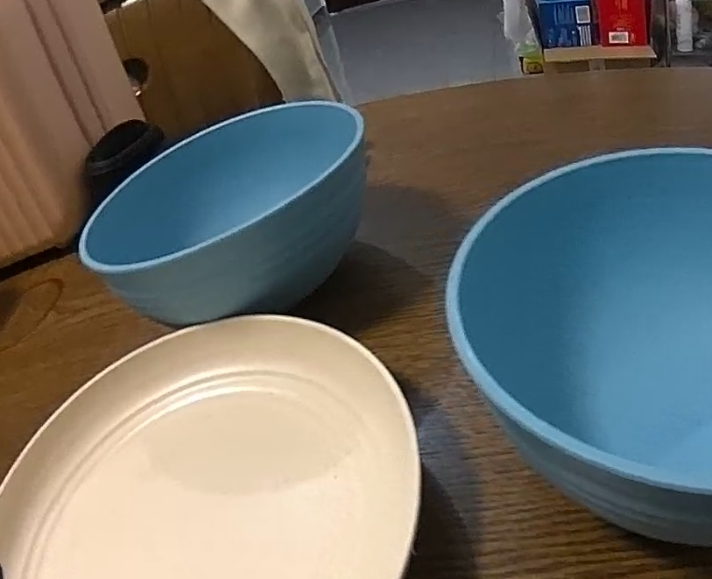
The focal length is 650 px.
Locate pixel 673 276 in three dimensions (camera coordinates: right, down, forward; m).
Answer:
(0.117, -0.009, 0.225)

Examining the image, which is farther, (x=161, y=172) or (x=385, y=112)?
(x=385, y=112)

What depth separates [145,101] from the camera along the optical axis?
2.322ft

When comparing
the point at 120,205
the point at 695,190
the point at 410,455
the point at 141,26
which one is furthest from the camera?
the point at 141,26

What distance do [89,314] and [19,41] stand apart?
0.218 meters

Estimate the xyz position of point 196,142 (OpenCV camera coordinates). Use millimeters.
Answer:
(-95, -89, 373)

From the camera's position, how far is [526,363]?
0.204 meters

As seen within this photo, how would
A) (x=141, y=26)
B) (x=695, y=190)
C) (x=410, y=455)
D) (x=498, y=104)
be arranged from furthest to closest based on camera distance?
1. (x=141, y=26)
2. (x=498, y=104)
3. (x=695, y=190)
4. (x=410, y=455)

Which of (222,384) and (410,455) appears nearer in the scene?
(410,455)

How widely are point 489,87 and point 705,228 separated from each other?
318 mm

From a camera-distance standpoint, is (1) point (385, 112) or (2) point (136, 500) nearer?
(2) point (136, 500)

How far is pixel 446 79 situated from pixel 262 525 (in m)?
2.829

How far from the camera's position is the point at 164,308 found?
0.287 metres

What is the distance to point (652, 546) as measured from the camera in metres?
0.176

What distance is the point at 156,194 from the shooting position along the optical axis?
36.4 cm

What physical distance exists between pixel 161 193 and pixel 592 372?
0.856ft

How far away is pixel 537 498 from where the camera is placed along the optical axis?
0.667 feet

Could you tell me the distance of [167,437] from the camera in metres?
0.273

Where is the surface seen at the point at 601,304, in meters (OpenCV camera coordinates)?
(0.089, 0.004, 0.228)

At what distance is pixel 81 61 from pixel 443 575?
1.562 ft

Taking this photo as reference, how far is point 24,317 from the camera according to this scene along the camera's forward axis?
0.449 m

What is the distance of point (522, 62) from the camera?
2479mm

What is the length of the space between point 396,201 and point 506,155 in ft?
0.253
